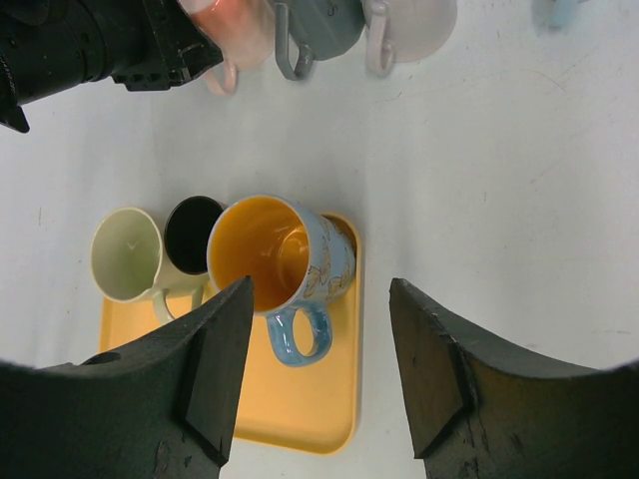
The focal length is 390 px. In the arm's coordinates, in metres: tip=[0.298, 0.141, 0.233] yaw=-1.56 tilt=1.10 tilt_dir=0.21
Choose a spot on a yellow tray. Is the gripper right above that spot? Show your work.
Yellow tray: at (294, 408)
Spot straight below the gripper: (412, 299)
Gap right in the picture ≈ -0.116 m
Gap up in the picture ≈ -0.102 m
Picture right, in the arm's axes = (cos(yaw), sin(yaw)) = (cos(-1.56), sin(-1.56)) = (0.011, -1.000)
Picture up, in the arm's axes = (-sin(yaw), cos(yaw)) = (1.000, 0.011)
Move = gap right * picture right + gap up * picture up = -0.116 * (0.011, -1.000) + (-0.102) * (1.000, 0.011) = (-0.103, 0.115) m
Target = tip + move = (0.298, 0.141) + (-0.103, 0.115) = (0.195, 0.256) m
Length of the move = sqrt((-0.103)^2 + 0.115^2) = 0.154 m
Lined up (within 0.02 m)? 0.154 >= 0.02, so no
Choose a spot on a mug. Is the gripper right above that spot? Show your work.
Mug: at (298, 259)
Spot straight below the gripper: (412, 299)
Gap right in the picture ≈ -0.106 m
Gap up in the picture ≈ 0.039 m
Picture right, in the arm's axes = (cos(yaw), sin(yaw)) = (cos(-1.56), sin(-1.56)) = (0.011, -1.000)
Picture up, in the arm's axes = (-sin(yaw), cos(yaw)) = (1.000, 0.011)
Move = gap right * picture right + gap up * picture up = -0.106 * (0.011, -1.000) + 0.039 * (1.000, 0.011) = (0.038, 0.106) m
Target = tip + move = (0.298, 0.141) + (0.038, 0.106) = (0.336, 0.247) m
Length of the move = sqrt(0.038^2 + 0.106^2) = 0.113 m
Lined up (within 0.02 m)? 0.113 >= 0.02, so no
